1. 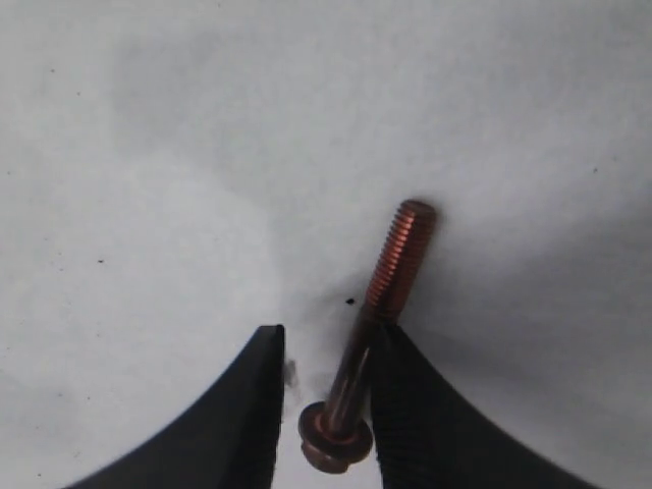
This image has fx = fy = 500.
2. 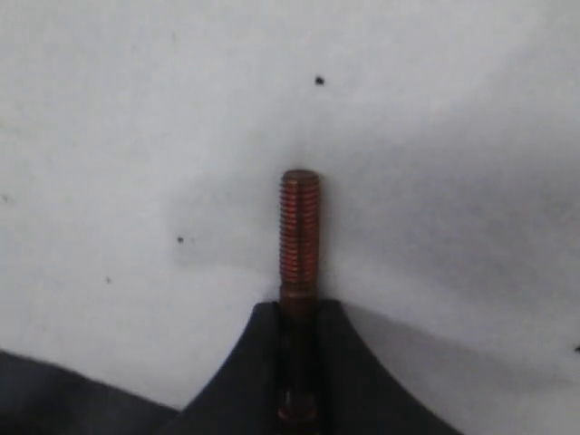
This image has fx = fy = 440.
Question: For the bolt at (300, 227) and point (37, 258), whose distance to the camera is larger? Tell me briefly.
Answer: That would be point (37, 258).

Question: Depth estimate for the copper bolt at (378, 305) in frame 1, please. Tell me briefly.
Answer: Maybe 12.0 cm.

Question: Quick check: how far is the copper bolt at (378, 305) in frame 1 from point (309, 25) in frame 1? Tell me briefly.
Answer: Around 6.6 cm, point to point.

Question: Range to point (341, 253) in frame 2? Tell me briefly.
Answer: 11.1 cm, roughly.

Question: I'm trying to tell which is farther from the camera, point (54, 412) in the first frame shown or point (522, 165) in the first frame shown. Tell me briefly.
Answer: Point (54, 412) in the first frame shown.

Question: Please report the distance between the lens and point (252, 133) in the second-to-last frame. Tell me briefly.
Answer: Roughly 12.1 cm.

